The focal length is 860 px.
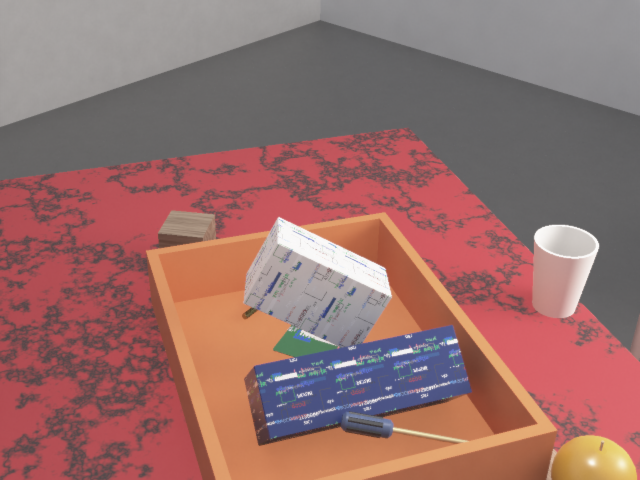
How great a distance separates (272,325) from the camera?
99.6cm

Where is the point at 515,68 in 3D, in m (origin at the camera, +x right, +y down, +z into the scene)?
(0.927, -0.813, 4.062)

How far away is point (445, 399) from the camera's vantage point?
83.9 cm

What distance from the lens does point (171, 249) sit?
3.273ft

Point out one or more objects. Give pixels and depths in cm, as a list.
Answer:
- cup [560, 271]: 97.9 cm
- box [355, 383]: 80.6 cm

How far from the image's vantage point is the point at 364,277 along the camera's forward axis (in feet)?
2.819

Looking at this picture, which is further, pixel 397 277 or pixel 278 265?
pixel 397 277

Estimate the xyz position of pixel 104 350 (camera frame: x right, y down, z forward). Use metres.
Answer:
(-0.241, 0.124, 0.958)

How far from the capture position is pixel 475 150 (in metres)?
3.418

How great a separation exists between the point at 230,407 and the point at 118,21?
3.211 m

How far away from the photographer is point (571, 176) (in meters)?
3.242

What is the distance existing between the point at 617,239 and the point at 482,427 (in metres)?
2.177

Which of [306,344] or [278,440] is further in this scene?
[306,344]

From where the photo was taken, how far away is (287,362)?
0.798 meters

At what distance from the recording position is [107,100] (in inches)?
148.84

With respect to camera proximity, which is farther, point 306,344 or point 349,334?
point 306,344

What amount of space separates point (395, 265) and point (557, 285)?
0.191m

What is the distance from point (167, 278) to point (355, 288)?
10.59 inches
